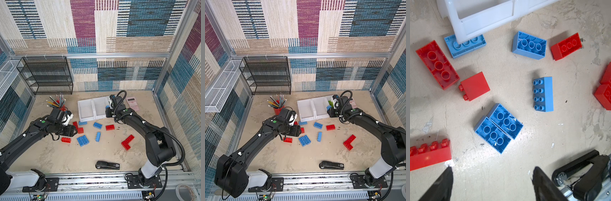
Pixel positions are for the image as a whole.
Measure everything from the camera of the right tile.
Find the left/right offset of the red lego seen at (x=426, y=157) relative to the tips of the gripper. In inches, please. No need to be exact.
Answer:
left: 4
